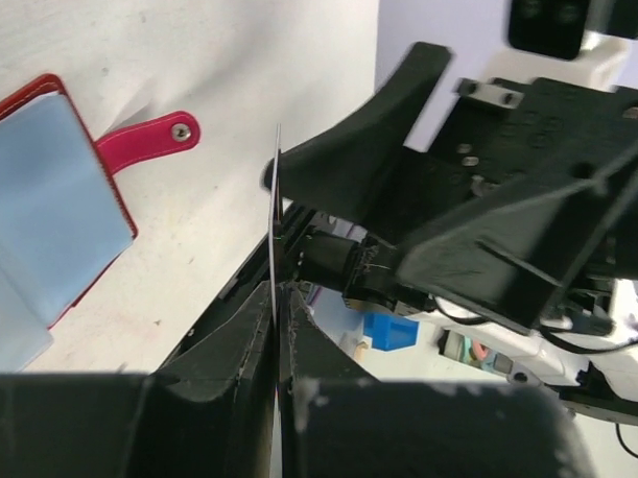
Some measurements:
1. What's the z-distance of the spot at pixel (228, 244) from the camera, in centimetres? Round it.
38 centimetres
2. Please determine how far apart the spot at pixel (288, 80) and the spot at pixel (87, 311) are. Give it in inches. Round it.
10 inches
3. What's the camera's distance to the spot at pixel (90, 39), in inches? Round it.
8 inches
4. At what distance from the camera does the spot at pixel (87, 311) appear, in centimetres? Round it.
25 centimetres
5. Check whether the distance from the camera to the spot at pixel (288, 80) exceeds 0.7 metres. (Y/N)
N
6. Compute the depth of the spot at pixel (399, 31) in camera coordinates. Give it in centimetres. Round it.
62 centimetres
